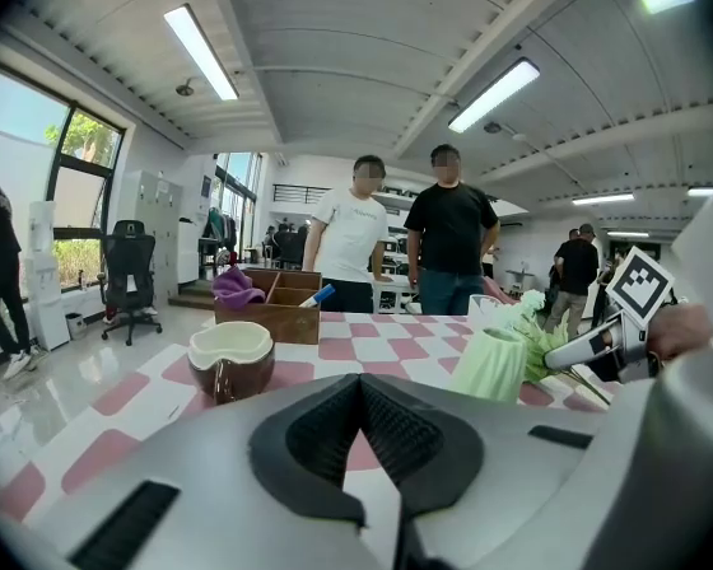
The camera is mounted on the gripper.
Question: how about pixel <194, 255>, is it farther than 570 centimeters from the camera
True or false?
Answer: False

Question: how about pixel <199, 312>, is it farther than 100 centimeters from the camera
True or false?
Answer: True

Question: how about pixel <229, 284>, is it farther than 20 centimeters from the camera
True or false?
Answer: True

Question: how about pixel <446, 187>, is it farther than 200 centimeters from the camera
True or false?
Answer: False

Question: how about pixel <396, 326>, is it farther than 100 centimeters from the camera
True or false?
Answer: False

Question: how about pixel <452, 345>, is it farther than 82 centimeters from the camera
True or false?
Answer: False

